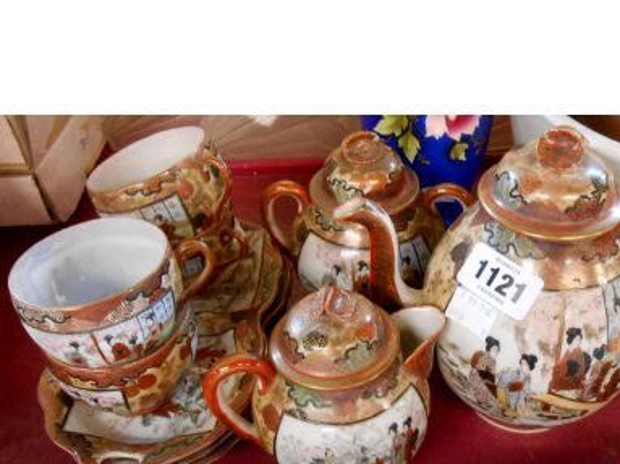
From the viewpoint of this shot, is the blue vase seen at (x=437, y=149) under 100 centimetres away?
Yes
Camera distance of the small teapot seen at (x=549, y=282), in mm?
Approximately 480 millimetres.
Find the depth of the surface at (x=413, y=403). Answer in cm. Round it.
Depth: 51 centimetres.
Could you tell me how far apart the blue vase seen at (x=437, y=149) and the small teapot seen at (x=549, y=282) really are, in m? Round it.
Looks like 0.19 metres.
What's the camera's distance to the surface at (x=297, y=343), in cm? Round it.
The surface at (x=297, y=343) sits about 49 centimetres away.
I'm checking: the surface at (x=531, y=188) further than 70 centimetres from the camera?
No
